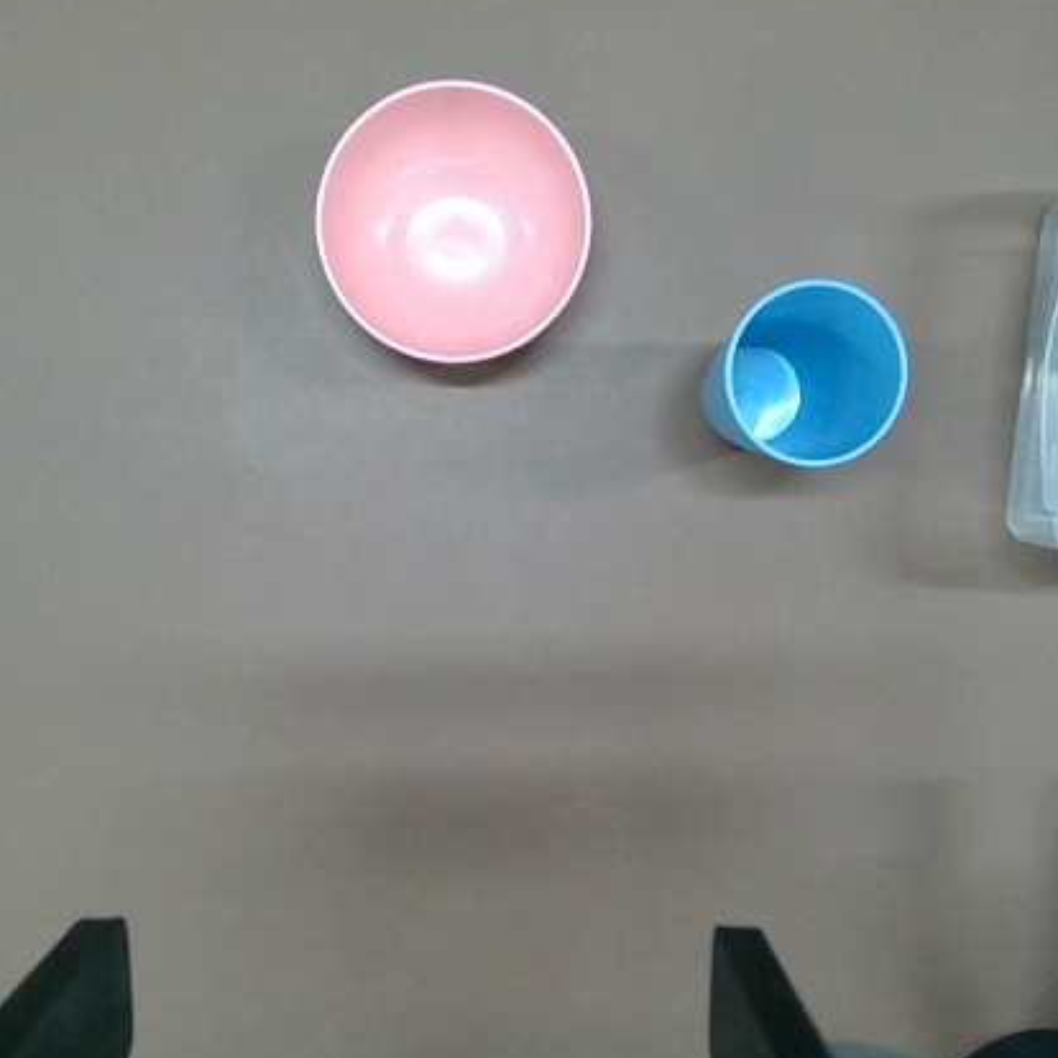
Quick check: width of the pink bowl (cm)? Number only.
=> 14
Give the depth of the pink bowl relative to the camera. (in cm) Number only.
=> 52
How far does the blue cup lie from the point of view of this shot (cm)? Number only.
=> 53
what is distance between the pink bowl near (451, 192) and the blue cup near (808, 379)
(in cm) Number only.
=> 21
